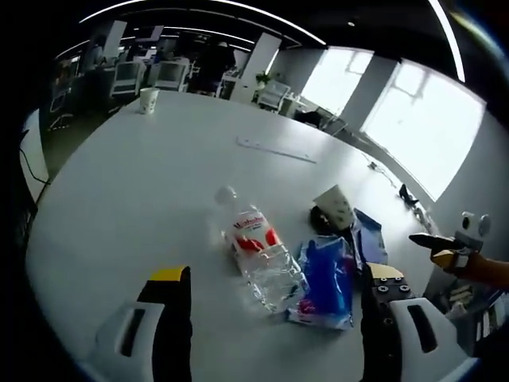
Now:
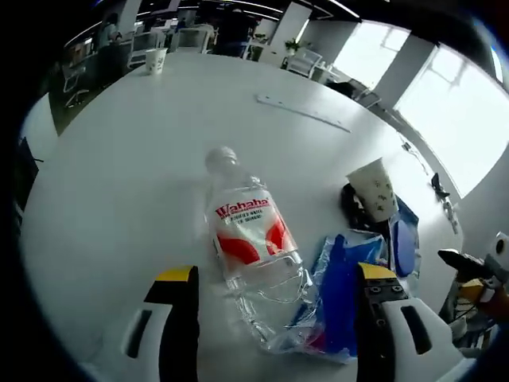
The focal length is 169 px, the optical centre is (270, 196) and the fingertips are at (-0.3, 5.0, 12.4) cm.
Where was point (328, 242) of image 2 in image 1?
[304, 246]
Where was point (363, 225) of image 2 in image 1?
[330, 233]
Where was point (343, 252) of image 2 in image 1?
[316, 252]
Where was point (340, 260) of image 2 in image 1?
[315, 258]
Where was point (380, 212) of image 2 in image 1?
[341, 222]
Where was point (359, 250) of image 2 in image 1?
[327, 248]
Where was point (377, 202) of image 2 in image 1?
[338, 215]
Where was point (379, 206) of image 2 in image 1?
[340, 218]
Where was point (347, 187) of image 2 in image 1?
[315, 208]
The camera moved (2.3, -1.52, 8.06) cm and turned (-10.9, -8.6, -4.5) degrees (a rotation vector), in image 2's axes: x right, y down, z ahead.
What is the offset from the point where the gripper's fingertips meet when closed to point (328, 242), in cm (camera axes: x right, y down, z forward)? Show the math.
In image 1: (304, 246)
Lens distortion: small
Without the rotation = (304, 246) rotated by (10.9, 8.6, 4.5) degrees = (327, 217)
Parallax in y = 217 - 242 = -25 px
Pixels from centre = 217 - 196 = 21 px
Depth = (focal length · move down - pixels from centre · move ahead) / parallax = (169 · (-1.52) - 21 · 8.06) / (-25) = (-256.88 - 169.26) / (-25) = -426.14 / (-25) = 17.0 cm
Right of the camera ≈ 6.4 cm
Down from the camera ≈ 5.0 cm
Offset = (right, down, depth) - fingertips = (6.4, 5.0, 17.0) - (-0.3, 5.0, 12.4) = (6.7, 0.0, 4.6) cm
Would the fingertips close on that exact spot? no
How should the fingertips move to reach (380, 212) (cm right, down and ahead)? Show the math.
In image 1: (341, 222)
Lens distortion: too large to triangulate
Estimated depth ≈ 19.7 cm
Right of the camera ≈ 15.3 cm
Down from the camera ≈ 2.2 cm
Offset = (right, down, depth) - fingertips = (15.3, 2.2, 19.7) - (-0.3, 5.0, 12.4) = (15.6, -2.8, 7.3) cm
Would the fingertips close on that exact spot? no
